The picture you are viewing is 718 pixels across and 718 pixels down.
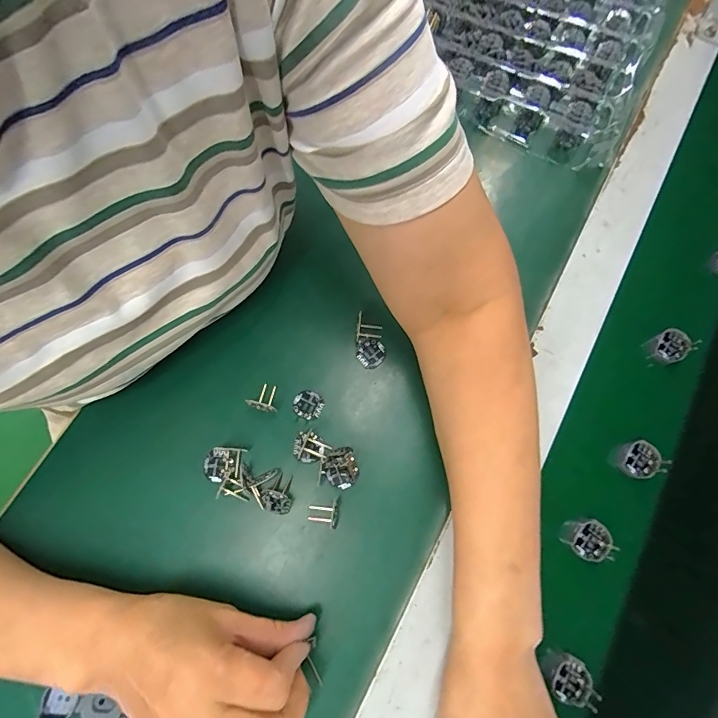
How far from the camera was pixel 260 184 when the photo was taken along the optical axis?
0.248m

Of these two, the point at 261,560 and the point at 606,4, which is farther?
the point at 606,4

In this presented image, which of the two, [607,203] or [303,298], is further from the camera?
[607,203]

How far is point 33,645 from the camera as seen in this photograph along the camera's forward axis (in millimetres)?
243

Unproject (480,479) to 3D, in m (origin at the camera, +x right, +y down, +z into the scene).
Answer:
(0.075, 0.074, 0.255)

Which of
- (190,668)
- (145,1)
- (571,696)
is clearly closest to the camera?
(145,1)

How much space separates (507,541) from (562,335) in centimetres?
18.6

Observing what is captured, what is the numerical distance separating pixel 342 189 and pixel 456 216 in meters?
0.066

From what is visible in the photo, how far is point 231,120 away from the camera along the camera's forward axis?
0.678ft

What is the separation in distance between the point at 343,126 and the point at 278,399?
0.685 ft

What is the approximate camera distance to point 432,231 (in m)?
0.234

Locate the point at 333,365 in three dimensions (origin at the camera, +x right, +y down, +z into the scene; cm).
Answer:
(-2.1, 0.5, 34.8)

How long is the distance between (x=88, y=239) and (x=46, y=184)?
3.1cm

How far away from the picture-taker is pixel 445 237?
23.5 centimetres

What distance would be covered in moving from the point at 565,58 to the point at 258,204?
0.370 m

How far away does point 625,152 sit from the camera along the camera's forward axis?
1.355 feet

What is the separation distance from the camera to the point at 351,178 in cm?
22.4

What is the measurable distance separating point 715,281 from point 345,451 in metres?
0.383

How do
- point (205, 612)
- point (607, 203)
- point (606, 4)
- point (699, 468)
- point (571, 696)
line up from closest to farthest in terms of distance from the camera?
point (205, 612) < point (571, 696) < point (607, 203) < point (606, 4) < point (699, 468)

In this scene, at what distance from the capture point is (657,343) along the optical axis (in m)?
0.357

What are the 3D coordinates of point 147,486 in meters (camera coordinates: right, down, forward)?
(-0.161, 0.097, 0.316)

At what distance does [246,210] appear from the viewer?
257 mm

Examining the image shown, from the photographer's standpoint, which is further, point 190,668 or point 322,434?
point 322,434
